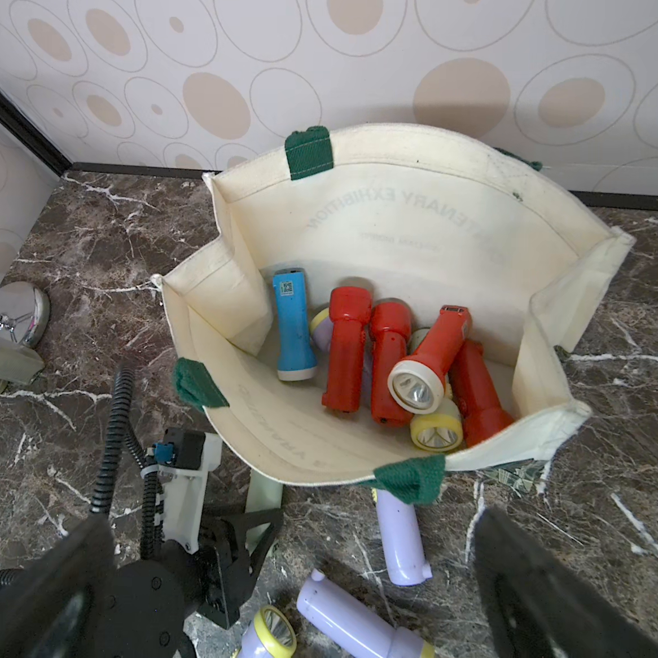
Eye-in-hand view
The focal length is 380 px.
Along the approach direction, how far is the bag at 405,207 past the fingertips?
Still 28.3 cm.
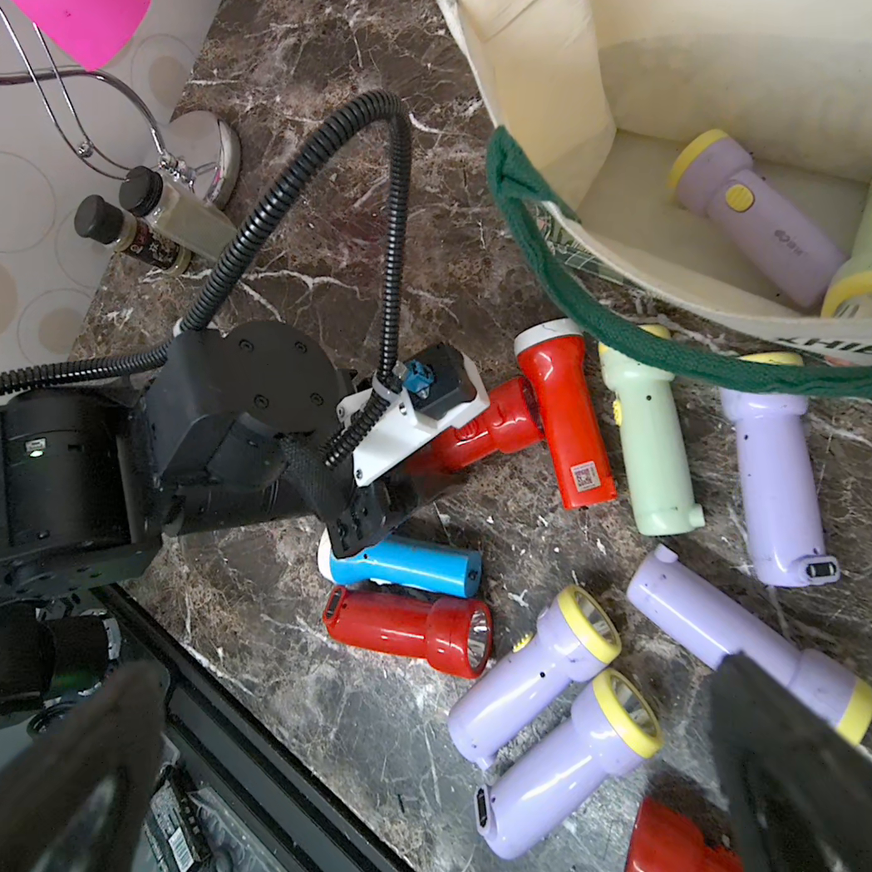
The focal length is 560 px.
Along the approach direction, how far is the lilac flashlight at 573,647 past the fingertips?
Still 16.5 cm.
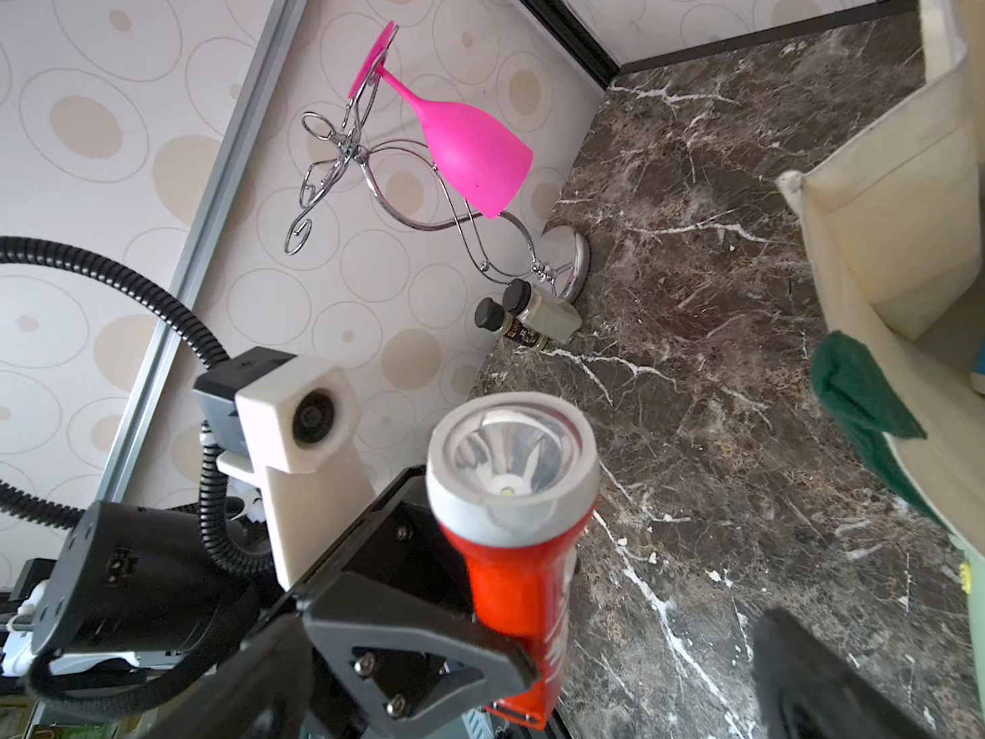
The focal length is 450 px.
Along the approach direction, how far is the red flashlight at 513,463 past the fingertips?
Still 4.5 cm.
